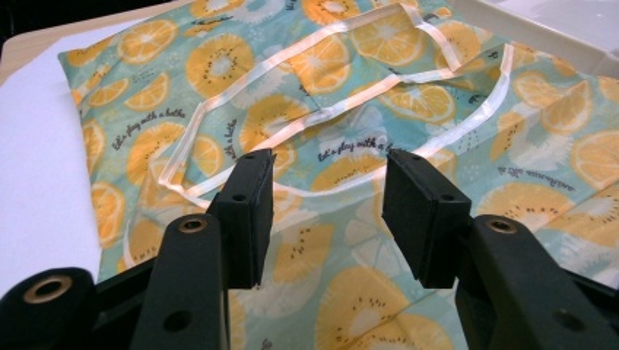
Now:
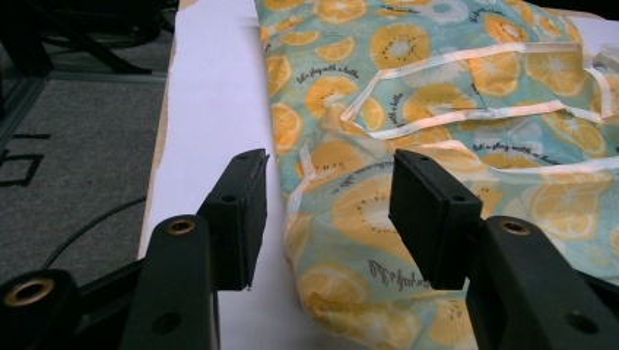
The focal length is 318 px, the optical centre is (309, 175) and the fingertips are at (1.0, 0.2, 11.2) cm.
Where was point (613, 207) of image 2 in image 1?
[473, 180]
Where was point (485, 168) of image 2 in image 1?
[297, 205]
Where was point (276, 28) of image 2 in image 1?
[87, 86]
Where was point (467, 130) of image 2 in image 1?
[311, 137]
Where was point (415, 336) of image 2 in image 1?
out of view
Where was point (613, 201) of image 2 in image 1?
[471, 174]
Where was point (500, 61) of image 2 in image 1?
[322, 51]
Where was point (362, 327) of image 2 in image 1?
out of view
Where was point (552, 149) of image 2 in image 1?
[395, 131]
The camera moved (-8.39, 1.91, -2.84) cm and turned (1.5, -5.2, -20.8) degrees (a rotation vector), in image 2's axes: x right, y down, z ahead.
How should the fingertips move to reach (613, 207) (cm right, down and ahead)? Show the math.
Same point in image 1: (473, 180)
Lens distortion: small
Corrected for the turn = (473, 180) rotated by (-1.5, 5.2, 20.8) degrees = (496, 255)
Shift in x = 496 - 613 = -117 px
Pixels from centre = 496 - 309 = 187 px
Depth = (focal length · move right - pixels from centre · move ahead) / shift = (318 · (-8.39) - 187 · (-2.84)) / (-117) = (-2668.02 - (-531.08)) / (-117) = -2136.94 / (-117) = 18.3 cm
Right of the camera ≈ 17.7 cm
Down from the camera ≈ 1.9 cm
Offset = (right, down, depth) - fingertips = (17.7, 1.9, 18.3) - (1.0, 0.2, 11.2) = (16.7, 1.7, 7.1) cm
If I closed now, would that point be between the fingertips? no
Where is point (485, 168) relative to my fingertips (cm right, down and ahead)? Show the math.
Same point in image 1: (297, 205)
Lens distortion: small
Corrected for the turn = (297, 205) rotated by (-1.5, 5.2, 20.8) degrees = (314, 212)
Shift in x = 314 - 485 = -171 px
Pixels from centre = 314 - 309 = 5 px
Depth = (focal length · move right - pixels from centre · move ahead) / shift = (318 · (-8.39) - 5 · (-2.84)) / (-171) = (-2668.02 - (-14.2)) / (-171) = -2653.82 / (-171) = 15.5 cm
Right of the camera = (x - centre x) · depth / focal length = (485 - 309) · 15.5 / 318 = 8.6 cm
Down from the camera = (y - centre y) · depth / focal length = (168 - 175) · 15.5 / 318 = -0.3 cm
Offset = (right, down, depth) - fingertips = (8.6, -0.3, 15.5) - (1.0, 0.2, 11.2) = (7.6, -0.5, 4.3) cm
If I closed now, would that point be between the fingertips? no
